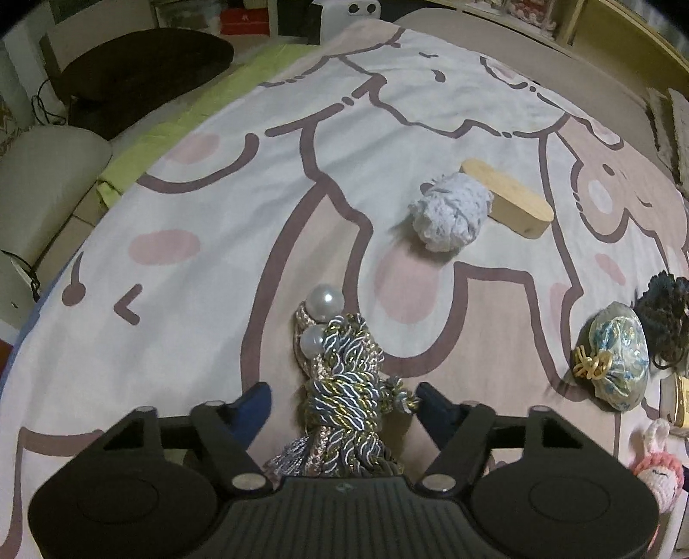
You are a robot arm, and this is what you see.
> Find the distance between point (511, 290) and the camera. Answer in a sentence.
From the viewpoint of this photo, point (511, 290) is 0.21m away.
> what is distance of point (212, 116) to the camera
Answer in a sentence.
The scene depth at point (212, 116) is 0.24m.
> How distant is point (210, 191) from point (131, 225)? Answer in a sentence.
The distance of point (131, 225) from point (210, 191) is about 0.06m.
